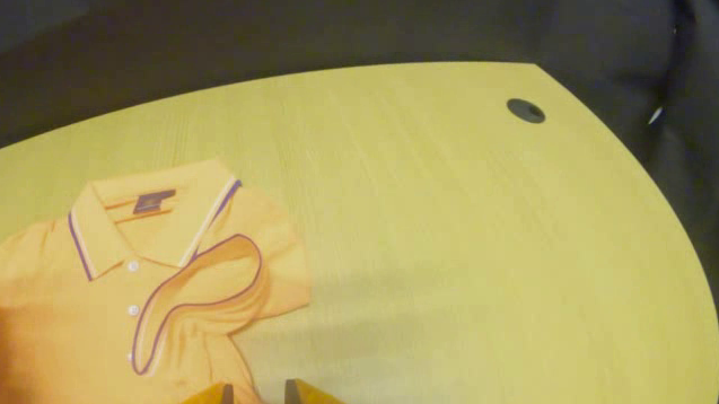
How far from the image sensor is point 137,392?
0.184 meters

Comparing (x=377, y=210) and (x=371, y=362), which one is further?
(x=377, y=210)

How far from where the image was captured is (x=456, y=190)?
0.359m

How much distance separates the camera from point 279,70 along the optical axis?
495 mm

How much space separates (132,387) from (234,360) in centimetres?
8.1

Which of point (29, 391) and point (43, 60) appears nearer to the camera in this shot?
point (29, 391)

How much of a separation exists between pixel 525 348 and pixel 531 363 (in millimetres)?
15

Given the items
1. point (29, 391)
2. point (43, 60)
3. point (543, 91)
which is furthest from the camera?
point (543, 91)

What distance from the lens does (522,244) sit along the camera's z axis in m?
0.317

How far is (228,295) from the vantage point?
9.23 inches

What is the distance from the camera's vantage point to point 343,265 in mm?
286

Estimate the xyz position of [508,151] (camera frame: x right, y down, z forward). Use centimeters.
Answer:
(18.4, -7.0, 41.2)

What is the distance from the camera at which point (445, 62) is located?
1.868ft

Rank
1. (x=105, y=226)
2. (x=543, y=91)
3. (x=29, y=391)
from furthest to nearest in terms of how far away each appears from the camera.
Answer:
(x=543, y=91)
(x=105, y=226)
(x=29, y=391)

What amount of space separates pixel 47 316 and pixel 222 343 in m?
0.169

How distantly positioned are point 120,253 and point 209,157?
159 mm

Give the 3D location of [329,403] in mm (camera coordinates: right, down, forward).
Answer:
(-7, 88, 122)

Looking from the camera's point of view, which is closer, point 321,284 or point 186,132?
point 321,284

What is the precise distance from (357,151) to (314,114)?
92mm

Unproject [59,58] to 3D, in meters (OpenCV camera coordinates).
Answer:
(-0.378, -0.241, 0.328)

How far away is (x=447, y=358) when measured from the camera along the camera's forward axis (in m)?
0.236

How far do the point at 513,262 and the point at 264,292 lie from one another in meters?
0.215

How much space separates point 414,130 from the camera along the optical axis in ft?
1.394
